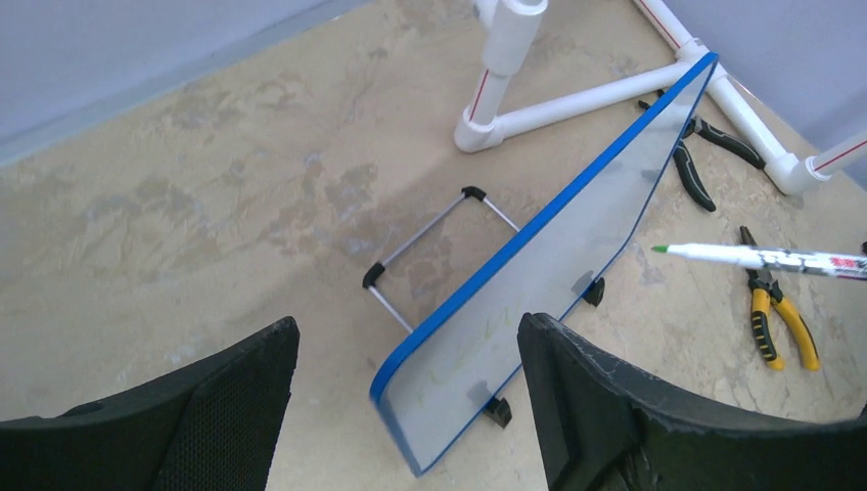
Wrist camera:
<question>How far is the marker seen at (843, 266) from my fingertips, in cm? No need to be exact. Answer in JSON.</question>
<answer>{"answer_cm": 18}</answer>
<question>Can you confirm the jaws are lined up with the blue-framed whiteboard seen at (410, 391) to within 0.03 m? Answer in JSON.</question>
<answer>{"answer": false}</answer>
